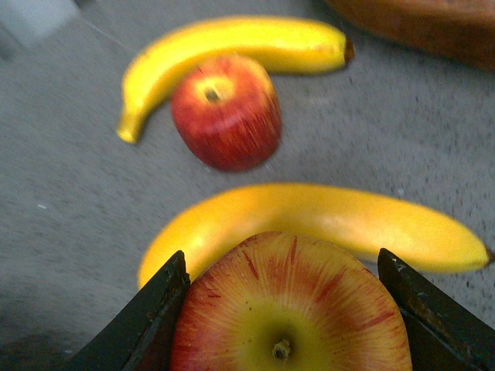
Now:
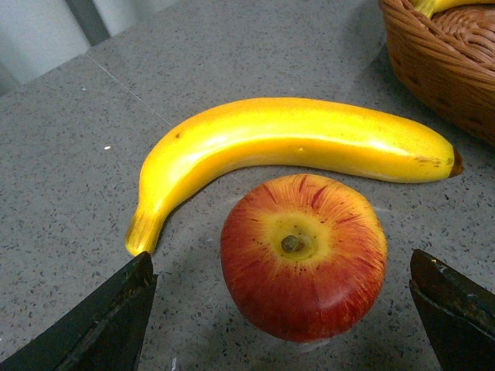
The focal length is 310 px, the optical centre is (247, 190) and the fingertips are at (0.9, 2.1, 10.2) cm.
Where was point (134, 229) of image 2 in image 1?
[123, 122]
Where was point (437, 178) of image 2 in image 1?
[337, 63]
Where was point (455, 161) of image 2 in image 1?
[347, 46]
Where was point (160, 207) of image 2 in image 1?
[139, 105]
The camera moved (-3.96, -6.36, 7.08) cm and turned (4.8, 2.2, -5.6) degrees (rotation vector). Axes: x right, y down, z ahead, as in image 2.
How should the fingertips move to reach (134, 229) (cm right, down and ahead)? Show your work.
In image 1: (123, 122)
Lens distortion: small
Without the rotation = (123, 122) rotated by (-4.8, -2.2, 5.6) degrees = (117, 136)
Disparity in y = 136 - 229 = -93 px
Pixels from centre = 136 - 190 = -54 px
Depth = (focal length × move down - pixels from centre × move ahead) / disparity = (310 × (-6.36) - (-54) × 7.08) / (-93) = (-1971.6 - (-382.32)) / (-93) = -1589.28 / (-93) = 17.1 cm
Right of the camera = (x - centre x) × depth / focal length = (134 - 247) × 17.1 / 310 = -6.2 cm
Down from the camera = (y - centre y) × depth / focal length = (229 - 190) × 17.1 / 310 = 2.2 cm
From the fingertips = (right, down, depth) - fingertips = (-6.2, 2.2, 17.1) - (0.9, 2.1, 10.2) = (-7.1, 0.1, 6.9) cm
Between the fingers? no
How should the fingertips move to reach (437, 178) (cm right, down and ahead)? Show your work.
In image 1: (337, 63)
Lens distortion: small
Without the rotation = (337, 63) rotated by (-4.8, -2.2, 5.6) degrees = (332, 102)
Disparity in x = 332 - 437 = -105 px
Pixels from centre = 332 - 247 = 85 px
Depth = (focal length × move right - pixels from centre × move ahead) / disparity = (310 × (-3.96) - 85 × 7.08) / (-105) = (-1227.6 - 601.8) / (-105) = -1829.4 / (-105) = 17.4 cm
Right of the camera = (x - centre x) × depth / focal length = (437 - 247) × 17.4 / 310 = 10.7 cm
Down from the camera = (y - centre y) × depth / focal length = (178 - 190) × 17.4 / 310 = -0.7 cm
From the fingertips = (right, down, depth) - fingertips = (10.7, -0.7, 17.4) - (0.9, 2.1, 10.2) = (9.8, -2.8, 7.2) cm
Between the fingers? no
